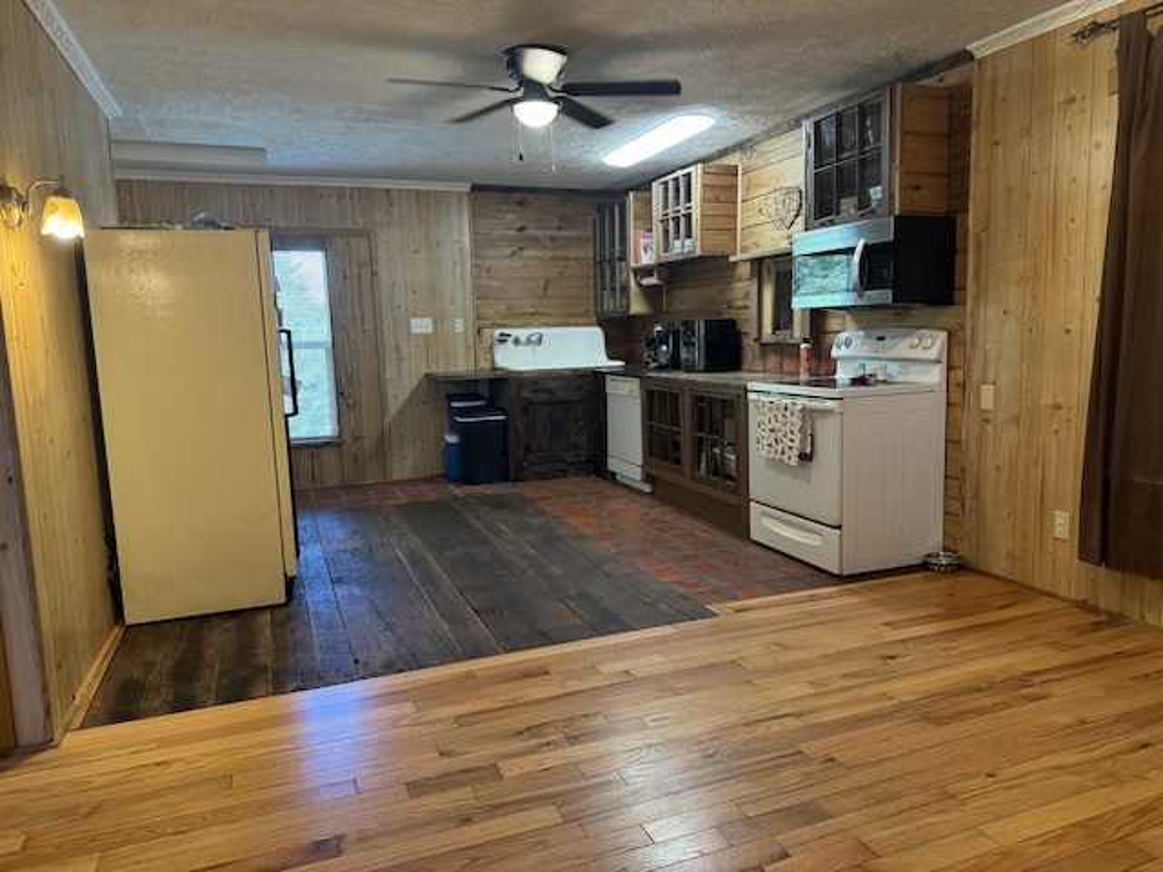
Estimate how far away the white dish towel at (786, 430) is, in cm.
396.3
